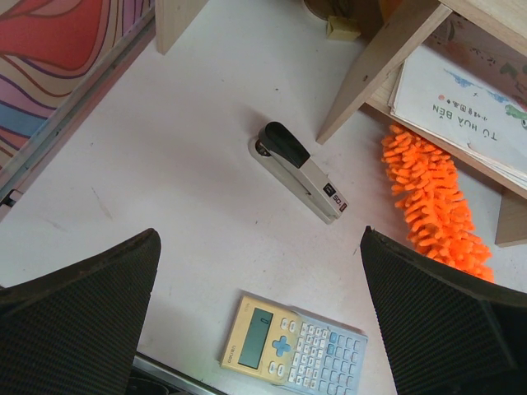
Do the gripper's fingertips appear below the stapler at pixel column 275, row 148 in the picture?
Yes
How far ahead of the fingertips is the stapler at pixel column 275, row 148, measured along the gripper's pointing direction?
20.8 cm
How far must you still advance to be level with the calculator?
1.3 cm
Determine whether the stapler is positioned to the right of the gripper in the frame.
Yes
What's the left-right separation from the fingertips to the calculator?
4.5 cm to the right
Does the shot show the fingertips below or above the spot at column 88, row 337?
Above
